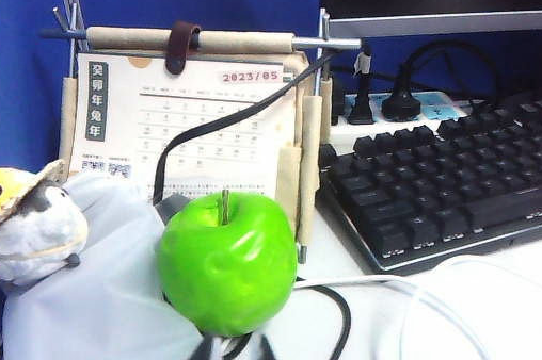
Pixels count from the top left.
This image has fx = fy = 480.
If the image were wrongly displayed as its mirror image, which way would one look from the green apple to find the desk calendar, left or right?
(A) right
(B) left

(A) right

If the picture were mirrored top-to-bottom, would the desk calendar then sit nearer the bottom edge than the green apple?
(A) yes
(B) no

(A) yes

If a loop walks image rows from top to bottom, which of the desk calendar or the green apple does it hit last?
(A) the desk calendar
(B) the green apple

(B) the green apple

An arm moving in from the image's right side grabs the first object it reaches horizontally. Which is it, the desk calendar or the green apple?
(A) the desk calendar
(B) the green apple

(B) the green apple

